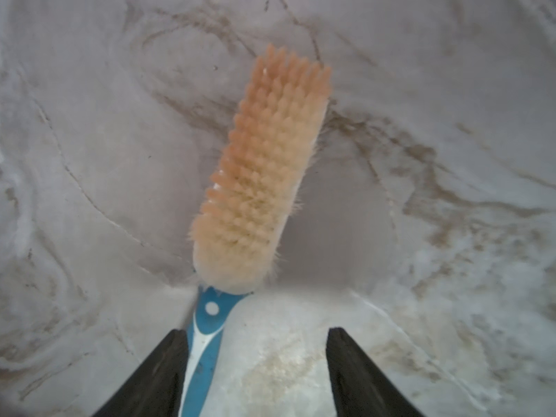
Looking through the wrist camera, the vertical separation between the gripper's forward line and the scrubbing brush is 4 cm up.
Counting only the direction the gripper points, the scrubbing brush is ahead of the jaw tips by 1 cm.
